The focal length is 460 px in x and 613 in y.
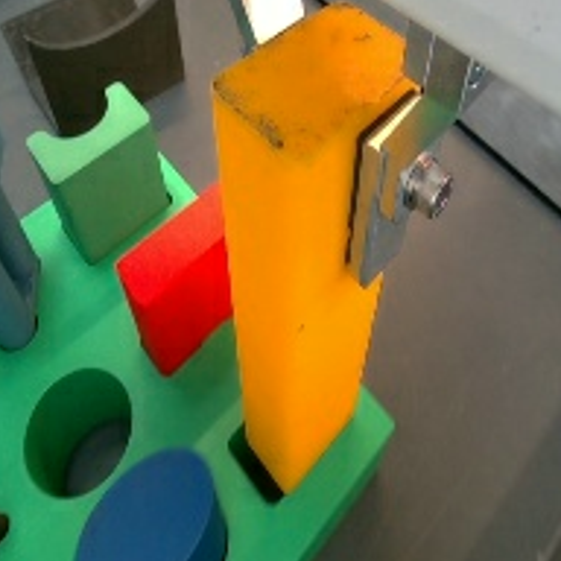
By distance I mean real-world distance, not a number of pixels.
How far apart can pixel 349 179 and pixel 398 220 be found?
0.076 ft

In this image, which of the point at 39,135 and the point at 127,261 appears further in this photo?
the point at 39,135

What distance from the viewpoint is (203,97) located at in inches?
16.84

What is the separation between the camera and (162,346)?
0.227 metres

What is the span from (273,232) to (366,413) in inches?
5.36

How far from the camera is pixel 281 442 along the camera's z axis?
0.194 metres

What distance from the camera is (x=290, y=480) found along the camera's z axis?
21.2 cm

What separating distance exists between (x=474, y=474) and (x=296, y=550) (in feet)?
0.420

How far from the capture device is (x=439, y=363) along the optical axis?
11.95 inches

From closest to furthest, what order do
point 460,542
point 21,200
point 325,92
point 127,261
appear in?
point 325,92 → point 127,261 → point 460,542 → point 21,200

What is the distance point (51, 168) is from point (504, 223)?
0.321m

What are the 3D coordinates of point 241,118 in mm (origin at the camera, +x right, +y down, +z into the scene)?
(-9, -29, 113)

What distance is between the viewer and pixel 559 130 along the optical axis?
364mm

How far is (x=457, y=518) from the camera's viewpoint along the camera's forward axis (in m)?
0.258

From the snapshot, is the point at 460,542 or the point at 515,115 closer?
the point at 460,542

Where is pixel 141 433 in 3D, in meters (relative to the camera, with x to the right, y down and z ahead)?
(-0.069, 0.058, 0.230)

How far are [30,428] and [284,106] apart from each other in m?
0.197

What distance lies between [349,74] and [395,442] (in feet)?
0.669

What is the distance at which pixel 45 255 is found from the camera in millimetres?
281

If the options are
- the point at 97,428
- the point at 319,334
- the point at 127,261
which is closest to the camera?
the point at 319,334

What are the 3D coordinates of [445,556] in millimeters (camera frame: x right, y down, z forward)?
(93, 117, 248)

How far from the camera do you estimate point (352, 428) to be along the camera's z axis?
0.231 meters

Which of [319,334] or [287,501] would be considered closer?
[319,334]
